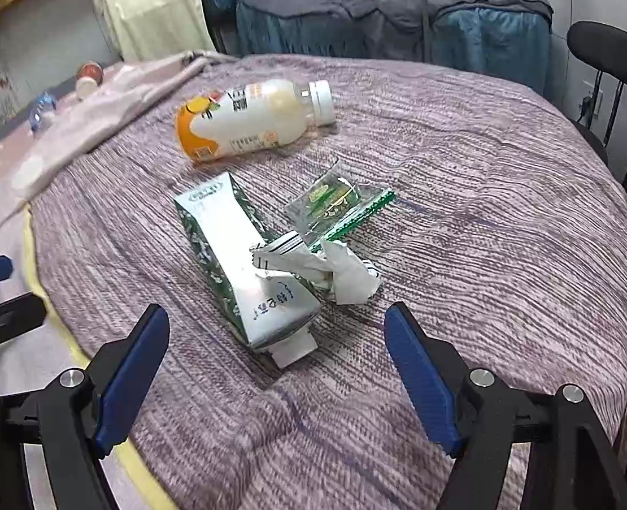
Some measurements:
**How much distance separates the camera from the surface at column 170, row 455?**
approx. 14.6cm

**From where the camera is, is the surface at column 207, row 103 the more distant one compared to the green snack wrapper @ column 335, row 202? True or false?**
true

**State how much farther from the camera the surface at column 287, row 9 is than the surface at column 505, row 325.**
approx. 90.9cm

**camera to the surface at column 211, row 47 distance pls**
approx. 127.7cm

